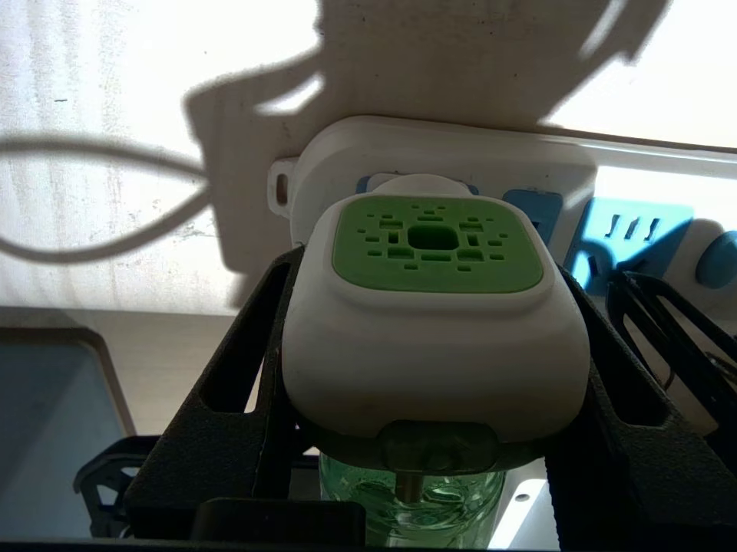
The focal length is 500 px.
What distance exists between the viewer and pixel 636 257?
152 mm

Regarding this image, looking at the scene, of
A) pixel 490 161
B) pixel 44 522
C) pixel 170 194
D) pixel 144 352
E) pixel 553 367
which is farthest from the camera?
pixel 144 352

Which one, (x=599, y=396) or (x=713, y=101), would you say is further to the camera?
(x=713, y=101)

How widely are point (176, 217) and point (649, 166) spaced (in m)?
0.15

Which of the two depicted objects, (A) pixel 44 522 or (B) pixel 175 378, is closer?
(A) pixel 44 522

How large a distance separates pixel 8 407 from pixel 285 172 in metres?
1.26

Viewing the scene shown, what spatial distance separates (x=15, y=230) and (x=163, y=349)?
1201mm

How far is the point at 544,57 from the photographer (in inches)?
5.63

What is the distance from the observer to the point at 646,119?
154 mm

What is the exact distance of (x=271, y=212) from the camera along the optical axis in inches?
6.87

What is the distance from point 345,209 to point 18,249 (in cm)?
15.1

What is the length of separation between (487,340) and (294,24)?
0.357 feet

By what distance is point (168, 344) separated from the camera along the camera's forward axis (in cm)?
128.1

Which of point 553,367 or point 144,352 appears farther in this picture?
point 144,352

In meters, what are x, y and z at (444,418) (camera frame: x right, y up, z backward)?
(0.012, -0.022, -0.078)

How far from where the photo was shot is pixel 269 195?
166 millimetres

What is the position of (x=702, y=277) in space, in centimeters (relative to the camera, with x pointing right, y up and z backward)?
(10.6, 0.0, -15.6)

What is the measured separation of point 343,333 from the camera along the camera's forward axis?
0.252 feet

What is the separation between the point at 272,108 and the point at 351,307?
0.10 m

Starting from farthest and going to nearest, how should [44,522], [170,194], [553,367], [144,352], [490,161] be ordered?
[144,352] > [44,522] > [170,194] > [490,161] > [553,367]

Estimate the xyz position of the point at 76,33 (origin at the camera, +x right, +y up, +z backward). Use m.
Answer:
(-0.082, 0.068, -0.140)

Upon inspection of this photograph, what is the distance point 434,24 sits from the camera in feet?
0.45

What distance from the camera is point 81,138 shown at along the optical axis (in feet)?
0.52
